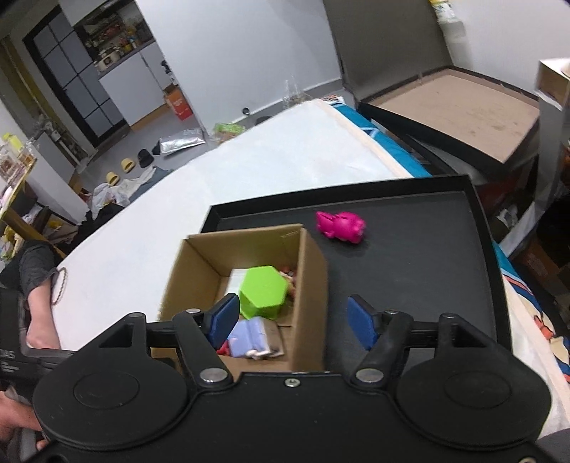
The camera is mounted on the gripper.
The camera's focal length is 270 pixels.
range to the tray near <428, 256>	0.300 metres
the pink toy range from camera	0.324 metres
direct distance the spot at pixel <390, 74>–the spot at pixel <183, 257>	0.704 metres
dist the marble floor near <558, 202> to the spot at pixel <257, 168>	marble floor not found
